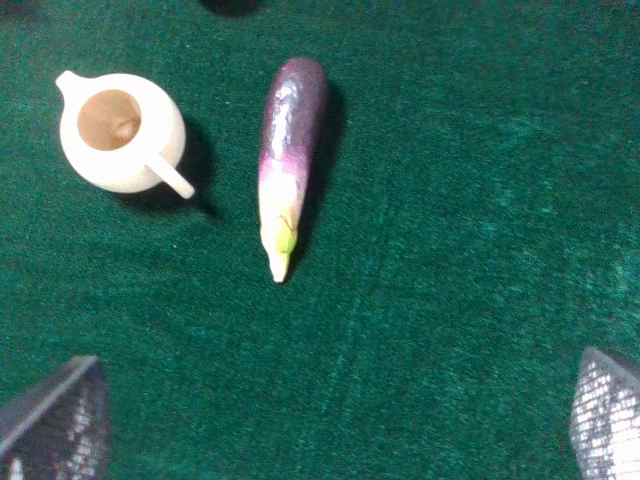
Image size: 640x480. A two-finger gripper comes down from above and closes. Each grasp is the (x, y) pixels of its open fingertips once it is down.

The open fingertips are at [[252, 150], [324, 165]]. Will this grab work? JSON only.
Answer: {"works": true}

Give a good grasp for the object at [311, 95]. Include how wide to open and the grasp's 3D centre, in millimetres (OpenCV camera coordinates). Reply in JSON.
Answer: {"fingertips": [[247, 162], [324, 176]], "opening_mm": 61, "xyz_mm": [-28, -55, 471]}

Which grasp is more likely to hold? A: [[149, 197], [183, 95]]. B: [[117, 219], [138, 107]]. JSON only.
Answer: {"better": "A", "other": "finger_hits_object"}

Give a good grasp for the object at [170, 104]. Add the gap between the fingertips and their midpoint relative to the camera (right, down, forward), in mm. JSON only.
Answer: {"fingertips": [[68, 167], [188, 156]], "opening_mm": 90, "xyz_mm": [-145, -59, 459]}

